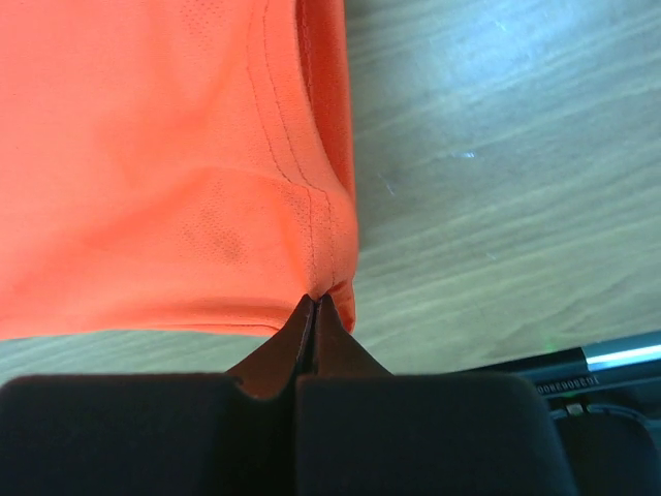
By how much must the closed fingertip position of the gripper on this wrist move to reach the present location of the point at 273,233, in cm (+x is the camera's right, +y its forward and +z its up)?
(-1.8, 1.6, 2.7)

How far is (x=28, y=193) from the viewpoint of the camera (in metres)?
0.17

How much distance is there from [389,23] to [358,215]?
0.229ft

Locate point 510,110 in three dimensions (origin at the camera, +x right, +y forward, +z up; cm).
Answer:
(6.0, 13.5, 4.7)

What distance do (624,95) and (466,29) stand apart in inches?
2.25

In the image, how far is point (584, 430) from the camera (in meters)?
0.20

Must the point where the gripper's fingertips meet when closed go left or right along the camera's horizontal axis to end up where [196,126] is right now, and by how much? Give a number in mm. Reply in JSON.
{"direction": "left", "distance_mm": 44}

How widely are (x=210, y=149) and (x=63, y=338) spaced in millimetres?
163

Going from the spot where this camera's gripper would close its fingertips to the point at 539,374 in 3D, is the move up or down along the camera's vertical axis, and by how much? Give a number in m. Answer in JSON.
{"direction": "down", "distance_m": 0.047}

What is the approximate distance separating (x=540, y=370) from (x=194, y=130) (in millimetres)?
204

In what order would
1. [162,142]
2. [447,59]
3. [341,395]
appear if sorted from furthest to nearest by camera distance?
[162,142], [447,59], [341,395]

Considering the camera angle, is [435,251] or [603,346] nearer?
[435,251]

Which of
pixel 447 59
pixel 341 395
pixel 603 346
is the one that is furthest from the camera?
pixel 603 346

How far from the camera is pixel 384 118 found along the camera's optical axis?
5.52 inches

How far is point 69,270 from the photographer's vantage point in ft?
0.65

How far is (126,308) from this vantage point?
202 mm

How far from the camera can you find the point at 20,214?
181mm

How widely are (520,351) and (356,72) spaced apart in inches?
6.36

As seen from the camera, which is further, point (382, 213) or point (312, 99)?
point (382, 213)

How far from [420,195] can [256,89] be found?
72mm

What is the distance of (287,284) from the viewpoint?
170mm

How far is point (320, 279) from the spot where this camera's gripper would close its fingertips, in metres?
0.009

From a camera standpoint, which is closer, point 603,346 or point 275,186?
point 275,186

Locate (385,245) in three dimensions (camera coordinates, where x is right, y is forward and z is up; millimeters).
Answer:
(22, 174, 2)

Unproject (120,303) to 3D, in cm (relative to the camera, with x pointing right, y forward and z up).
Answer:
(-10.6, 20.1, -2.7)

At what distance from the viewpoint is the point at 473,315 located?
0.642 feet

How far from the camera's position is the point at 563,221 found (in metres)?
0.16
